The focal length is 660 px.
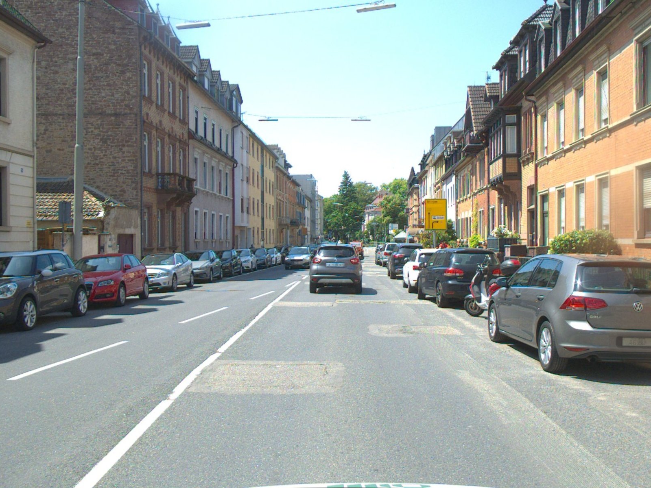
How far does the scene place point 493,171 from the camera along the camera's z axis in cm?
3406

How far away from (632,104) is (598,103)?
2967 mm

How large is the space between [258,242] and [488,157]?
3387 centimetres

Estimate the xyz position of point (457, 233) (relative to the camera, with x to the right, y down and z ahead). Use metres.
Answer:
(11.44, -0.88, 56.59)

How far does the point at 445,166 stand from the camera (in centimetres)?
6689

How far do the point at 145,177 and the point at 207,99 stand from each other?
13.3 meters

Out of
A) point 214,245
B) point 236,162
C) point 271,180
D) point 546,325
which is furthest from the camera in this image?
point 271,180

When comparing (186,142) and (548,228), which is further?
(186,142)

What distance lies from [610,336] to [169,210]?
32461 millimetres

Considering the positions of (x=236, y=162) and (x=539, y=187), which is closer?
(x=539, y=187)

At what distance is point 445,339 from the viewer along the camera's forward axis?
11557 millimetres

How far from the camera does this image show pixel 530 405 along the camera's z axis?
6628 millimetres

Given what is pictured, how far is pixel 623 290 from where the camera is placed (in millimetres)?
8792

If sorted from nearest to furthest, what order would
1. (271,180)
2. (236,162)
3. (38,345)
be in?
(38,345)
(236,162)
(271,180)

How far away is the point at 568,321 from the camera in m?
7.84

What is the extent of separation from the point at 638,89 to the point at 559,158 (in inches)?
296

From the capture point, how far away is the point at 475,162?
4534 cm

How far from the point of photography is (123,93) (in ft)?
107

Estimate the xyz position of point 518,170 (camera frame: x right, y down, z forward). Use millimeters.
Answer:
(9405, -3420, 31833)

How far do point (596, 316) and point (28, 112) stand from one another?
66.3 ft

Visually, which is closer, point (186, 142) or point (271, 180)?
point (186, 142)

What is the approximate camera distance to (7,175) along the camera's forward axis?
821 inches

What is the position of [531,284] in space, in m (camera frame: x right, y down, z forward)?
(2.95, 0.55, 9.30)
